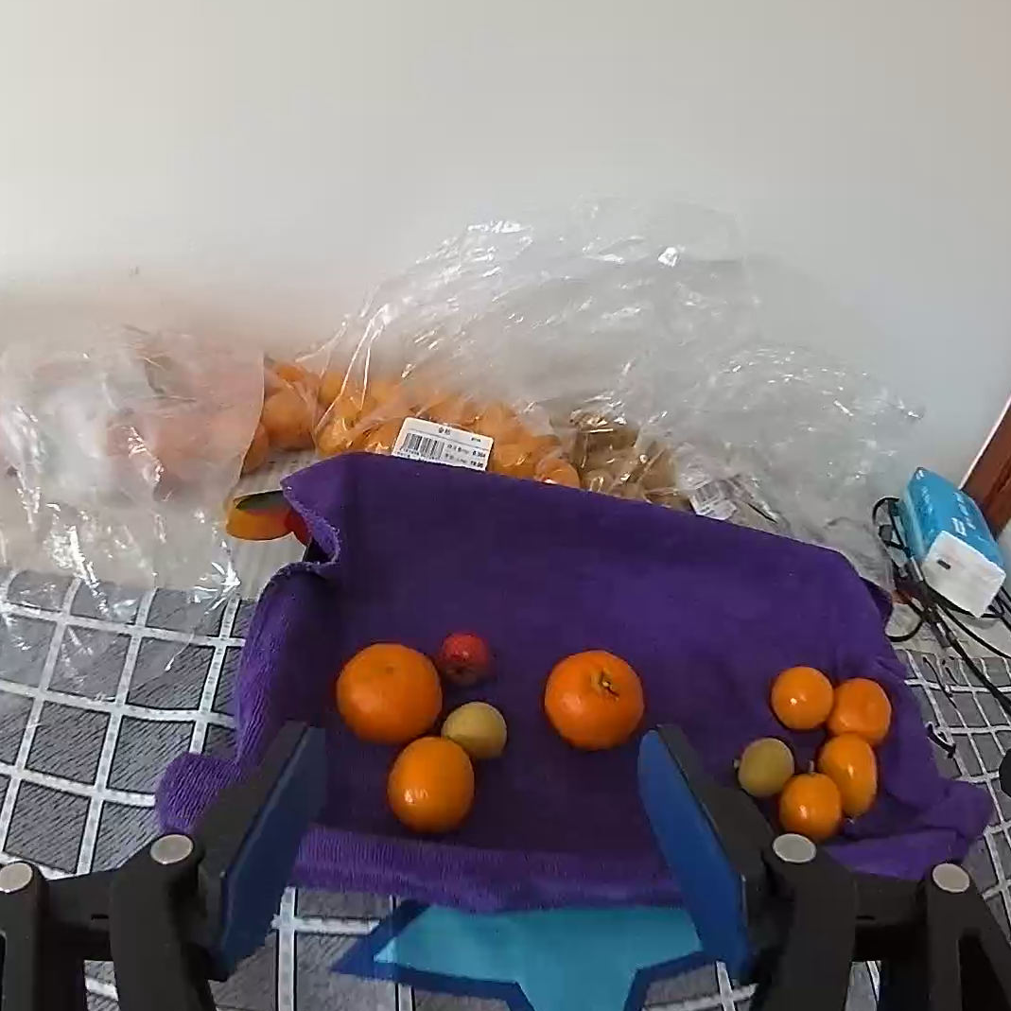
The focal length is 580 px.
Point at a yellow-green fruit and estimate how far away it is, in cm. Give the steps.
Position in the image: (476, 728)
Endpoints: (452, 710), (504, 748)
Span in pixels = √((504 − 452)² + (748 − 710)²) = 64 px
Actual span ≈ 2.6 cm
Depth = focal length × actual span / span in pixels = 580 × 2.6 / 64 = 23.6 cm
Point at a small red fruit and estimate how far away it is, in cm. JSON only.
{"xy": [464, 657], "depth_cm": 24.7}
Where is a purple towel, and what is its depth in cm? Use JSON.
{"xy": [587, 570], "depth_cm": 32.3}
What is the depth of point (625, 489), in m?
0.353
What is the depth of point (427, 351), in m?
0.347
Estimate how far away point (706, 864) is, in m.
0.073
